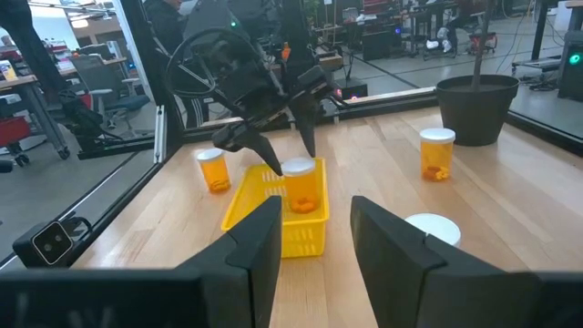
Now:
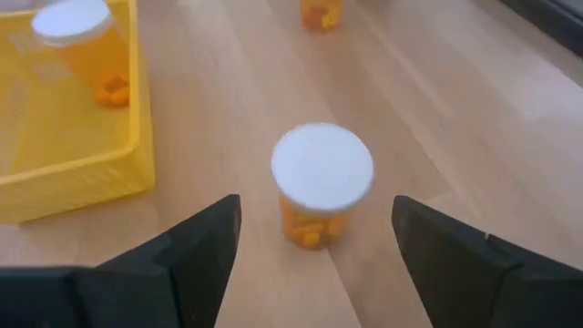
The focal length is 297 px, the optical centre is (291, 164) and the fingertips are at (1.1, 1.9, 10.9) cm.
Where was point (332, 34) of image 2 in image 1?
[444, 183]
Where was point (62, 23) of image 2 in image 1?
[294, 165]
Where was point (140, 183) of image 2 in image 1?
[317, 248]
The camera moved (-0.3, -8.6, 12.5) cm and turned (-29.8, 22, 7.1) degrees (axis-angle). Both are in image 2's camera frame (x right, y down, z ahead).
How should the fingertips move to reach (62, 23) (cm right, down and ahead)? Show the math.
Match in image 1: (294, 165)
Lens distortion: small
Corrected for the turn = (294, 165) rotated by (29.8, -22, -7.1) degrees = (151, -6)
Parallax in x = 151 - 62 = 89 px
Pixels from centre = 151 - 291 = -140 px
Depth = (focal length × move right - pixels from centre × move ahead) / parallax = (297 × (-0.3) - (-140) × 12.5) / 89 = (-89.1 - (-1750)) / 89 = 1660.9 / 89 = 18.7 cm
Right of the camera ≈ -14.6 cm
Down from the camera ≈ -9.0 cm
Offset = (right, down, depth) - fingertips = (-14.6, -9.0, 18.7) - (1.1, 1.9, 10.9) = (-15.7, -10.9, 7.8) cm
If I closed now, would that point be between the fingertips? no
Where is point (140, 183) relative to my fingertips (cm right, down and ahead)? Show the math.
Match in image 1: (317, 248)
Lens distortion: small
Corrected for the turn = (317, 248) rotated by (29.8, -22, -7.1) degrees = (199, 92)
Parallax in y = 92 - 183 = -91 px
Pixels from centre = 92 - 164 = -72 px
Depth = (focal length × move down - pixels from centre × move ahead) / parallax = (297 × (-8.6) - (-72) × 12.5) / (-91) = (-2554.2 - (-900)) / (-91) = -1654.2 / (-91) = 18.2 cm
Right of the camera = (x - centre x) × depth / focal length = (140 - 291) × 18.2 / 297 = -9.3 cm
Down from the camera = (y - centre y) × depth / focal length = (183 - 164) × 18.2 / 297 = 1.2 cm
Offset = (right, down, depth) - fingertips = (-9.3, 1.2, 18.2) - (1.1, 1.9, 10.9) = (-10.4, -0.7, 7.3) cm
If I closed now, would that point be between the fingertips? no
